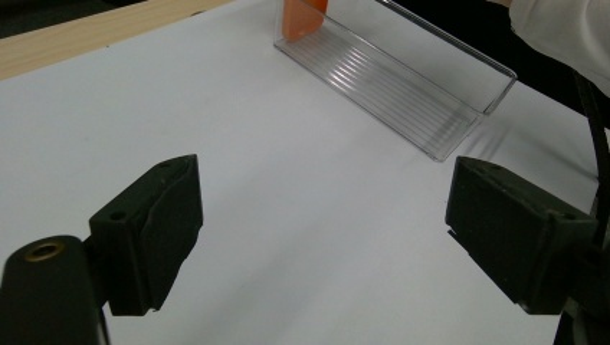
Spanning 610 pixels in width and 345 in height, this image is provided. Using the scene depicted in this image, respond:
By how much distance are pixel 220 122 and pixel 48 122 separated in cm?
14.9

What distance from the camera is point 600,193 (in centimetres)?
34.5

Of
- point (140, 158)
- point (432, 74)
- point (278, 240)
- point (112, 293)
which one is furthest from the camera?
point (432, 74)

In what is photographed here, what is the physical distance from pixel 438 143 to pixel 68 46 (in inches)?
17.35

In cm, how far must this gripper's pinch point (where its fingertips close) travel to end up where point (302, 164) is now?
18.7

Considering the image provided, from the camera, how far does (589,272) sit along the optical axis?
64mm

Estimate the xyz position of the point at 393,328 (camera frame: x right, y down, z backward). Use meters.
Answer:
(0.064, 0.114, -0.227)

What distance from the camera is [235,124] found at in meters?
0.31

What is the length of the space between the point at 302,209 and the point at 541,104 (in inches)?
15.29

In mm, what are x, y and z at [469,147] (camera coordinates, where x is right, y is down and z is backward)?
(187, -29, -354)

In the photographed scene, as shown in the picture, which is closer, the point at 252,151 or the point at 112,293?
the point at 112,293

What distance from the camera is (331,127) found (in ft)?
1.09

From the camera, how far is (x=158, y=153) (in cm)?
27.8

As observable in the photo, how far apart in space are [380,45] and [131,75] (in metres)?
0.32

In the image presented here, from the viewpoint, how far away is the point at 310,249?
0.25 meters

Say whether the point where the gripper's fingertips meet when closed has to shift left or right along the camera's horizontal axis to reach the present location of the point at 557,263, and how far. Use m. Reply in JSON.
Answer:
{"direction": "right", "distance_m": 0.046}

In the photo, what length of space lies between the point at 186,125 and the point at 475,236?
0.28 metres

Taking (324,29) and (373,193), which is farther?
(324,29)

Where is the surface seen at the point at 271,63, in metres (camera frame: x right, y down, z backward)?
(-0.041, -0.131, -0.376)

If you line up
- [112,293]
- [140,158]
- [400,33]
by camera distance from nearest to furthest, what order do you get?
1. [112,293]
2. [140,158]
3. [400,33]

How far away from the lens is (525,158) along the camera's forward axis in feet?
1.18

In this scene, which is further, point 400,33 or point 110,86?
point 400,33

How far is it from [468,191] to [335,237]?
17.8 cm

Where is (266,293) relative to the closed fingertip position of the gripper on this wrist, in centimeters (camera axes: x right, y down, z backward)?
(-3.7, 8.6, -11.3)

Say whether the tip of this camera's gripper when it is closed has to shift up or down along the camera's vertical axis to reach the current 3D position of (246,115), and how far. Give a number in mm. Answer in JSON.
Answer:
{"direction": "up", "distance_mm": 61}

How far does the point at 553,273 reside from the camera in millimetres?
69

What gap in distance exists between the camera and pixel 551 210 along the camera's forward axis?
0.07 metres
